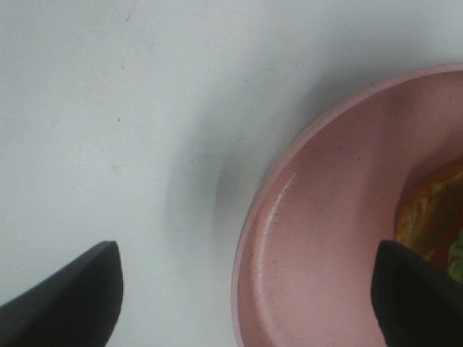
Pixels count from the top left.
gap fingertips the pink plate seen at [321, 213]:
100 mm.
